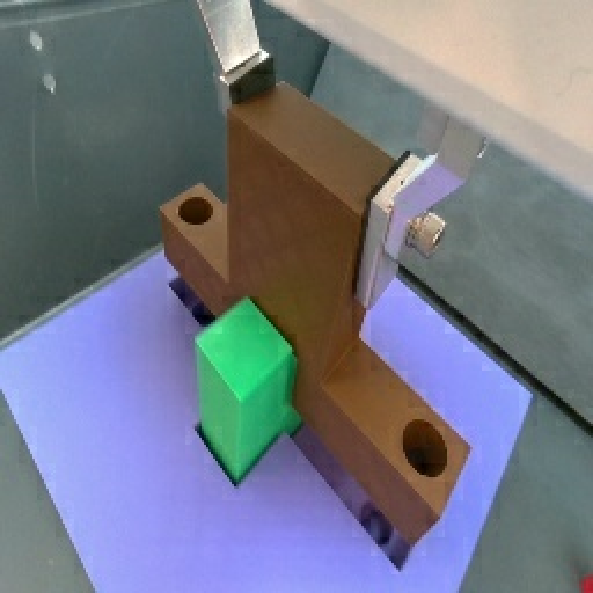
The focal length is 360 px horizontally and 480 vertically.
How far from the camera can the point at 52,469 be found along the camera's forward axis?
0.17m

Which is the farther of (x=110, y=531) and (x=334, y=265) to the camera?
(x=110, y=531)

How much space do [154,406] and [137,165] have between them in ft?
0.59

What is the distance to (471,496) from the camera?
0.622 ft

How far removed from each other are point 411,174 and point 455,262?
0.867 feet

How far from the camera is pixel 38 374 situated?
0.629ft

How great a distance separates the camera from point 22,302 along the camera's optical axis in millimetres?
269

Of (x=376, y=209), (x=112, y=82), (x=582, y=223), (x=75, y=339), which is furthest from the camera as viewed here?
(x=582, y=223)

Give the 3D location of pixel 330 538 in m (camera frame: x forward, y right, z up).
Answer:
(0.169, 0.019, -0.086)

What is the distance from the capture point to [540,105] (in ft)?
0.20

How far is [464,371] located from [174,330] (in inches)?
7.32

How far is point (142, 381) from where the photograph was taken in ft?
0.65

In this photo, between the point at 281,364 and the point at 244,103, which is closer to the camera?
the point at 244,103

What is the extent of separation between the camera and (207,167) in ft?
1.19

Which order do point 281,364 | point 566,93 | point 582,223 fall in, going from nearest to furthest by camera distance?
point 566,93 < point 281,364 < point 582,223

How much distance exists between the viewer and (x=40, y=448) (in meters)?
0.17

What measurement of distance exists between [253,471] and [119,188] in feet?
0.72

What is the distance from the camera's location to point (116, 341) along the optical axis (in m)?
0.21

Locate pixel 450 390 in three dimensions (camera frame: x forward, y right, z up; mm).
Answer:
(225, 100, -44)

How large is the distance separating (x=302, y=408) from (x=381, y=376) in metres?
0.04

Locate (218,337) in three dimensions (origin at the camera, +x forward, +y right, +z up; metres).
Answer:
(0.155, -0.030, -0.013)

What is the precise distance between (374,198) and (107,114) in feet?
0.82

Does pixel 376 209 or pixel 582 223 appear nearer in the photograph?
pixel 376 209
